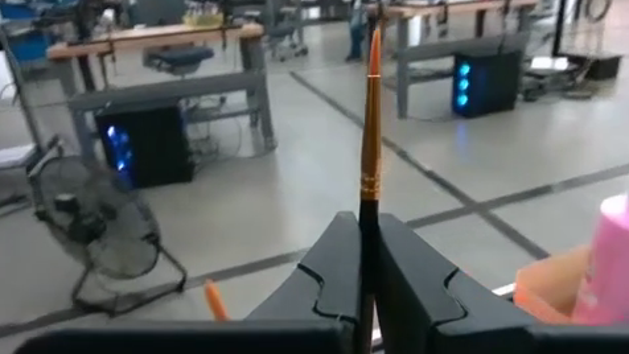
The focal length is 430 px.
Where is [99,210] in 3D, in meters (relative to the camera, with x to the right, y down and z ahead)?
(-0.779, 0.122, 1.571)

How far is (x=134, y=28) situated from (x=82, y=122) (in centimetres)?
76.6

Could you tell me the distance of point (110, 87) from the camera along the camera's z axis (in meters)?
2.842

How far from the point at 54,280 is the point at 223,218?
2.552 feet

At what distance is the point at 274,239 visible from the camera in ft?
6.617

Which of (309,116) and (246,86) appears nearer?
(246,86)

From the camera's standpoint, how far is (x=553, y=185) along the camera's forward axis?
7.249 ft

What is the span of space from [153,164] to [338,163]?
112.5 centimetres

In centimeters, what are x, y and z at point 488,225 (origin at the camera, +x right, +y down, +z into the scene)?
(79.6, 22.0, 194.3)

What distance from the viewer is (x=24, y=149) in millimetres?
2928

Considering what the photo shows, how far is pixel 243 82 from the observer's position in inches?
109.89

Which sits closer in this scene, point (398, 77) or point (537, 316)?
point (537, 316)

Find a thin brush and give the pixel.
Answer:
(368, 135)

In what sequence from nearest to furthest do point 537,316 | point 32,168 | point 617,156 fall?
point 537,316 → point 617,156 → point 32,168

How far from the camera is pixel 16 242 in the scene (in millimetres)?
2168

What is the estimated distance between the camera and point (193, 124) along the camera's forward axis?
306.4cm

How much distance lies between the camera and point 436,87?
3865 mm

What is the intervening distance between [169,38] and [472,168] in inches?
77.35
